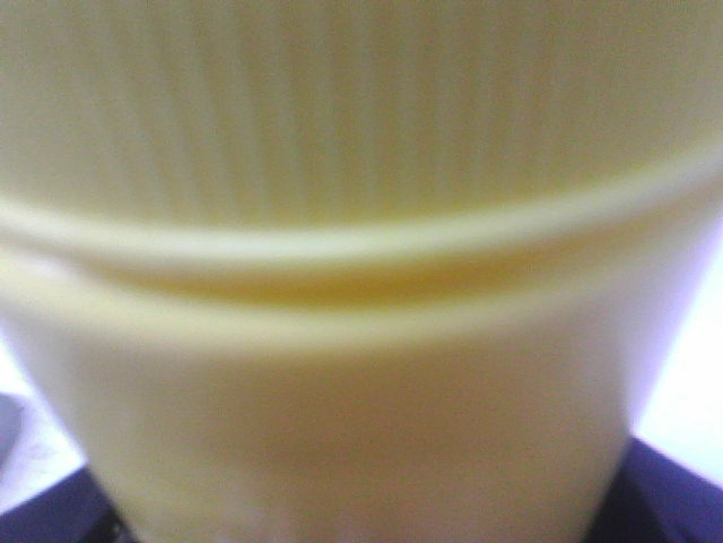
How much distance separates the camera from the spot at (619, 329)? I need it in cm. 28.9 cm from the camera.
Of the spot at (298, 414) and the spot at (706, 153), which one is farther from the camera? I think the spot at (706, 153).
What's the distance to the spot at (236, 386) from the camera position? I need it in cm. About 26.8 cm from the camera.
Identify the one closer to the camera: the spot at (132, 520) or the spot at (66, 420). The spot at (132, 520) is nearer the lens.
